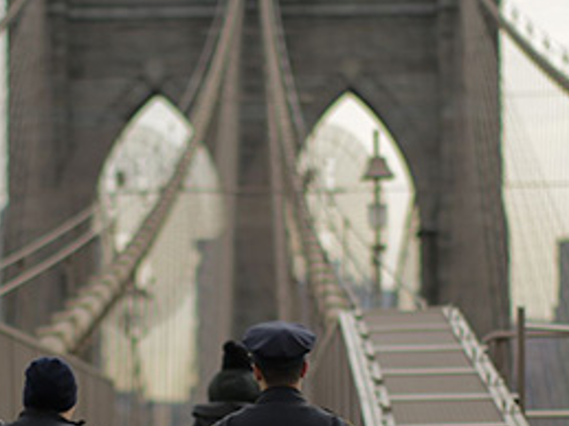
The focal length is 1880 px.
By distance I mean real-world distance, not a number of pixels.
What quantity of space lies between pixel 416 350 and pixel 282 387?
719 cm

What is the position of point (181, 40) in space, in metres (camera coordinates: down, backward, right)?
(-4.21, -46.27, -2.53)

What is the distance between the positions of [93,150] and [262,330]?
3893 cm

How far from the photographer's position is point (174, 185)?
31.4 metres

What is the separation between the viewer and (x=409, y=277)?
154 feet

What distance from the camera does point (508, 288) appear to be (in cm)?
4488

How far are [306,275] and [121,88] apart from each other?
80.5 feet

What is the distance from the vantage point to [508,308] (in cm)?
4526

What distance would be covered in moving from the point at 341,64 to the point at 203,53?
351cm

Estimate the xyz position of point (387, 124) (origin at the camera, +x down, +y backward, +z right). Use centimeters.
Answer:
(-215, -4615, 250)

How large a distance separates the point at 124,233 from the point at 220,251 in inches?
177

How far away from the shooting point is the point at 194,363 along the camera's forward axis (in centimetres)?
4062

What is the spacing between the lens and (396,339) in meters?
13.8

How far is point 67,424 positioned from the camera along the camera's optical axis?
6412mm

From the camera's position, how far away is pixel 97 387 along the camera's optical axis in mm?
26453

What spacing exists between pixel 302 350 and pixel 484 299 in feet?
120

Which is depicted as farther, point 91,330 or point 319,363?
point 91,330

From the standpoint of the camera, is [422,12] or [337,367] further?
[422,12]

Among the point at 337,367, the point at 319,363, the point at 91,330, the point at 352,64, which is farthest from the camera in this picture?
the point at 352,64

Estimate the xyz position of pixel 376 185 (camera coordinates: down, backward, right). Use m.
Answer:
(-0.37, -26.22, 1.27)

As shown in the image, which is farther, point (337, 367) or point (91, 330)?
point (91, 330)

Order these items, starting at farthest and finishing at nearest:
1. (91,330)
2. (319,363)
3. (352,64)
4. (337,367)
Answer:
(352,64), (91,330), (319,363), (337,367)

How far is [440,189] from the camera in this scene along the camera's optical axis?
1787 inches
